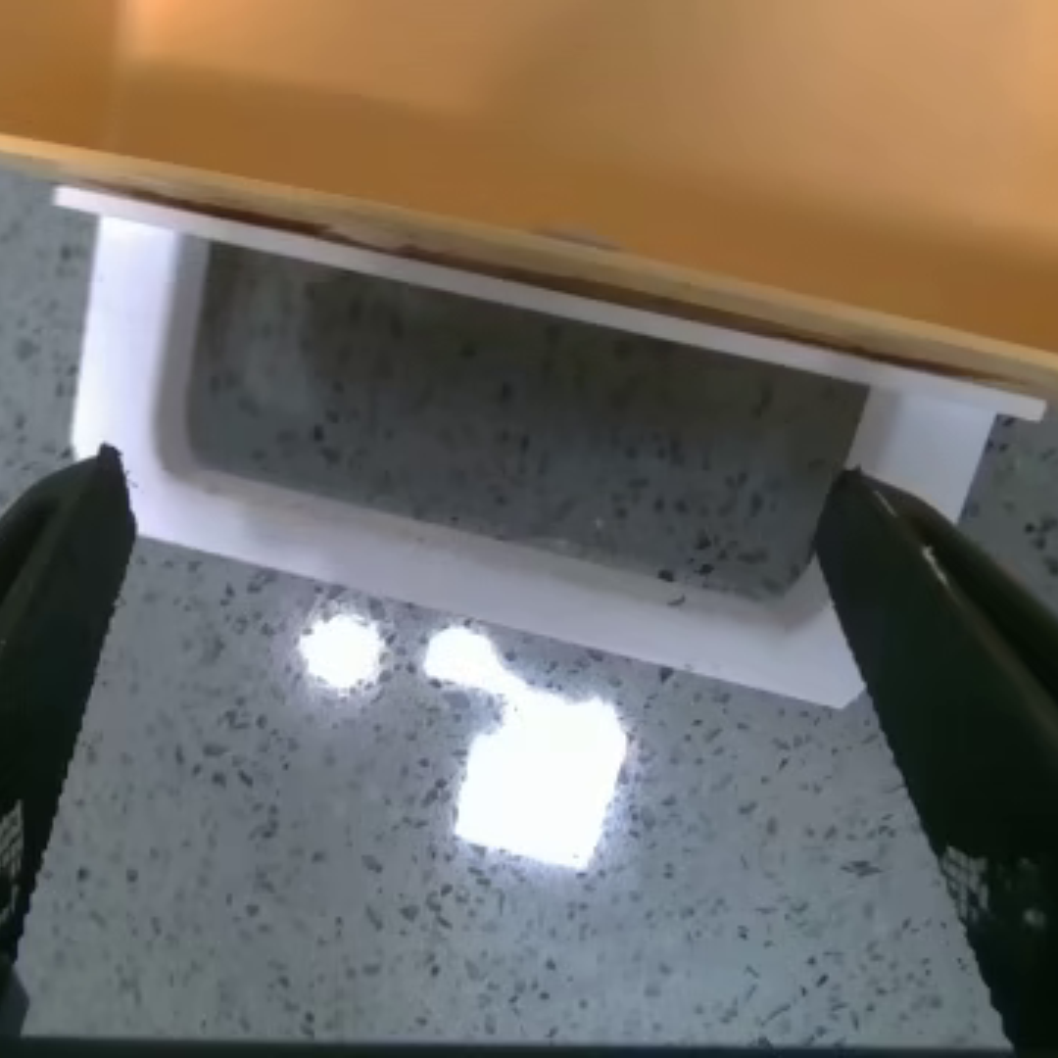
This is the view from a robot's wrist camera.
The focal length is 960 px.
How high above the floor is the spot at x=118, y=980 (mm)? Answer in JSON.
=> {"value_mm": 0}
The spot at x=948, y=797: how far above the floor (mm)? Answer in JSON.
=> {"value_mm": 98}
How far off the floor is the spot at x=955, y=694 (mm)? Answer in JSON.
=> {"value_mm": 98}
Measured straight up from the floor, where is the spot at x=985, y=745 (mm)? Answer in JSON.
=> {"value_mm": 104}
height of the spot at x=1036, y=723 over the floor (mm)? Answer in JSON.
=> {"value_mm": 110}
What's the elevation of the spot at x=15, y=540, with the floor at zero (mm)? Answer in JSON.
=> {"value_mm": 98}
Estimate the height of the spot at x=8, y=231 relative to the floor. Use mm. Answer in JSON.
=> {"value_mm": 0}
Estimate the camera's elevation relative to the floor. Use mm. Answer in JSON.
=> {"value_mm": 195}
